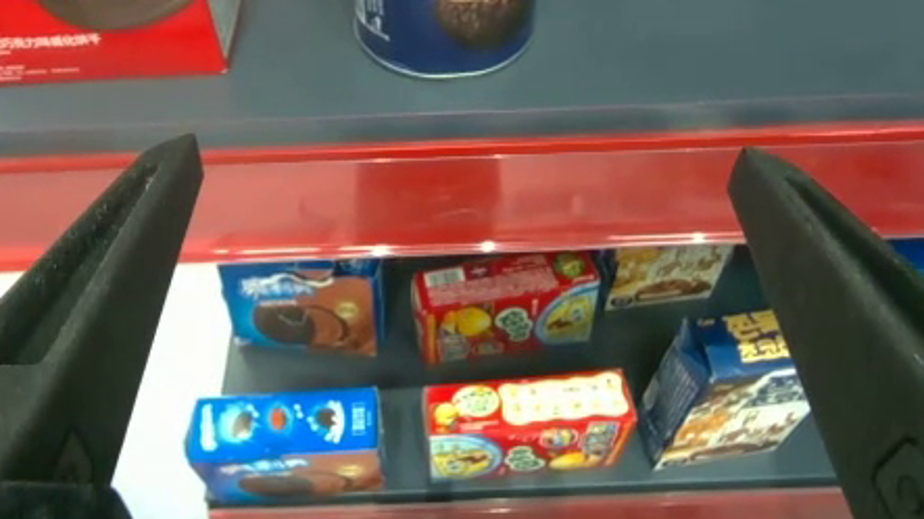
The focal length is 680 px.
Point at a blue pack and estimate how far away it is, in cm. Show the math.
Pixel: (278, 447)
Endpoints: (186, 452), (378, 441)
Size in pixels = sqrt((378 - 186)^2 + (452 - 441)^2) = 192 px
Actual size ≈ 13.2 cm
Distance from the camera = focal length * actual size / size in pixels = 680 * 13.2 / 192 = 46.8 cm
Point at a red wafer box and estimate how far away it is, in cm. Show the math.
Pixel: (509, 426)
Endpoints: (429, 434), (635, 415)
Size in pixels = sqrt((635 - 429)^2 + (434 - 415)^2) = 207 px
Actual size ≈ 14.4 cm
Distance from the camera = focal length * actual size / size in pixels = 680 * 14.4 / 207 = 47.3 cm
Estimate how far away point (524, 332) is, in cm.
56.2
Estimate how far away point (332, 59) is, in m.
0.24
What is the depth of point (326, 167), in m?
0.22
